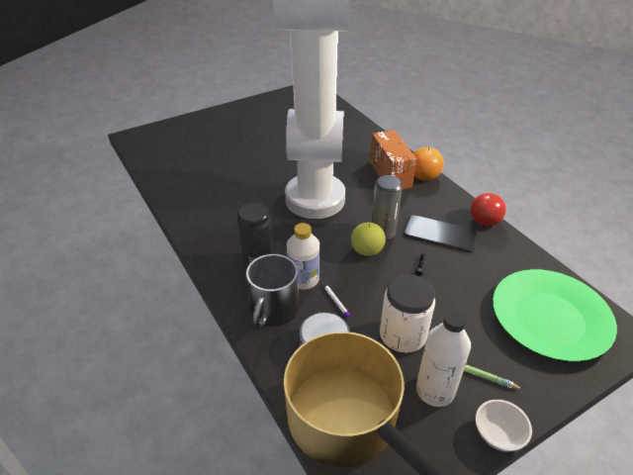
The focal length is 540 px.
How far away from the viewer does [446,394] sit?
2.674 ft

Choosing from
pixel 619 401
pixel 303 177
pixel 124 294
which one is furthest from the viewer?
pixel 124 294

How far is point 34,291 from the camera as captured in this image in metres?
2.00

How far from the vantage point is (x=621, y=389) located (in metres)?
1.71

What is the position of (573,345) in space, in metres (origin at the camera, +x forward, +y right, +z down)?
(0.918, 0.438, 0.185)

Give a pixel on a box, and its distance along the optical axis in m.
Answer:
(393, 157), 1.206 m

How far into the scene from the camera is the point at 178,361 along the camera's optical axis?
5.831 feet

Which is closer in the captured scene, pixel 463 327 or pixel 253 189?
pixel 463 327

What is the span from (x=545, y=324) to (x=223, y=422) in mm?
1037

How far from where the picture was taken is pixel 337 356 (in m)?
0.86

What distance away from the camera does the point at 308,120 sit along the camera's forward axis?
1012 millimetres

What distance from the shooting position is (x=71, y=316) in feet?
6.29

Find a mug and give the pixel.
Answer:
(276, 300)

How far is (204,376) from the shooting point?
68.33 inches

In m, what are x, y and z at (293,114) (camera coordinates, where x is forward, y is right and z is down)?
(1.070, -0.046, -0.245)

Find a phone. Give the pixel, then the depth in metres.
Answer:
(441, 234), 1.126 metres

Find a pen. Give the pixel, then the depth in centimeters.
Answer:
[490, 377], 86.7 centimeters

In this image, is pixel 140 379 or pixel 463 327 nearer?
pixel 463 327

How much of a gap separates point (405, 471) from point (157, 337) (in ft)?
4.19

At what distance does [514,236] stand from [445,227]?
0.479ft

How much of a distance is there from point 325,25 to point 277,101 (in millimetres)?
768
